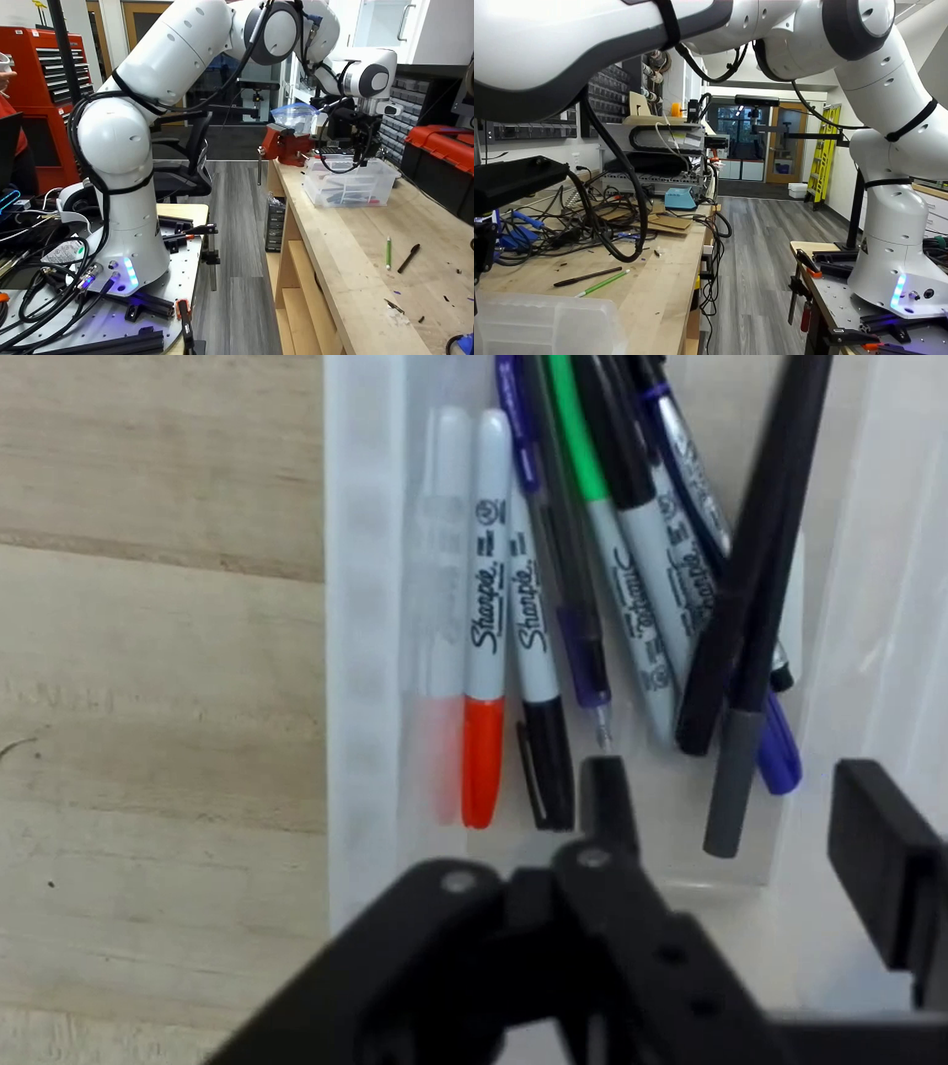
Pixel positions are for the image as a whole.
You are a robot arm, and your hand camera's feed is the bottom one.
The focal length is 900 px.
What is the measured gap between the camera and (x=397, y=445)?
163mm

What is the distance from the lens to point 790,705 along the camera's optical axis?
288 millimetres

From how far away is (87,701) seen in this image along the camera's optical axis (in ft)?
1.054

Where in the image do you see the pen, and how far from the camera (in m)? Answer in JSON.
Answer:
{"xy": [753, 541], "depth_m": 0.255}

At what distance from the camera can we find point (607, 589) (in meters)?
0.281

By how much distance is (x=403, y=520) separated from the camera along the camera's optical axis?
16.9 centimetres

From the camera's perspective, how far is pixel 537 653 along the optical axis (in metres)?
0.280

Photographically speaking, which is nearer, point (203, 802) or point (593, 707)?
point (593, 707)

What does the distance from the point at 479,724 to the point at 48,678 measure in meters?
0.149

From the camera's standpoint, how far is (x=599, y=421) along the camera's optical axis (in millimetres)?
250

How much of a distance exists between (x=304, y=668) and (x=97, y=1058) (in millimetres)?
193

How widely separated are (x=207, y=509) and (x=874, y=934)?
0.769 feet

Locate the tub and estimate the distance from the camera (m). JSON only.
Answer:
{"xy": [368, 650], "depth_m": 0.176}

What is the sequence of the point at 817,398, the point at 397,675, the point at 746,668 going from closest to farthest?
1. the point at 397,675
2. the point at 817,398
3. the point at 746,668

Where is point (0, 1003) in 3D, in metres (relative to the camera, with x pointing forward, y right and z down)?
(0.371, -0.182, 0.114)

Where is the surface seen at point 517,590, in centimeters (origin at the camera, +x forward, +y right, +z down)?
(27.1, 1.4, -3.6)

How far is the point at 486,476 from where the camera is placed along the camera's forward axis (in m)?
0.255

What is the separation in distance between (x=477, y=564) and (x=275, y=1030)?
189 millimetres

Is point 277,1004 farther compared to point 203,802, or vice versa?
point 203,802
